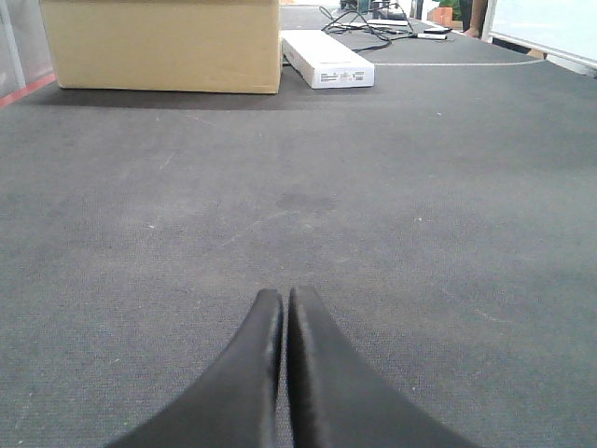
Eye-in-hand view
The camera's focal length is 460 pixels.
Could you check which is nearer to the camera, the spot at pixel <206, 373> or the spot at pixel <532, 294>?
1: the spot at pixel <206, 373>
2: the spot at pixel <532, 294>
1: the spot at pixel <206, 373>
I'm checking: the spot at pixel <295, 430> further than 2.4 in from the camera?
1: No
2: Yes
2: Yes
Which of these is closer to the viewer: the spot at pixel <556, 166> or the spot at pixel <141, 271>?
1: the spot at pixel <556, 166>
2: the spot at pixel <141, 271>
2: the spot at pixel <141, 271>
Can you estimate how far the spot at pixel <295, 430> is from the spot at pixel <532, 294>?
1: 13.6 in
2: 7.6 in
1: 13.6 in
Please report the distance between the lens and the spot at pixel <353, 422>.
1: 2.5 in
2: 4.6 in
1: 2.5 in
How distant is the spot at pixel <527, 193> from the spot at pixel <141, 271>?
1: 11.1 in
2: 17.4 in
2: 17.4 in
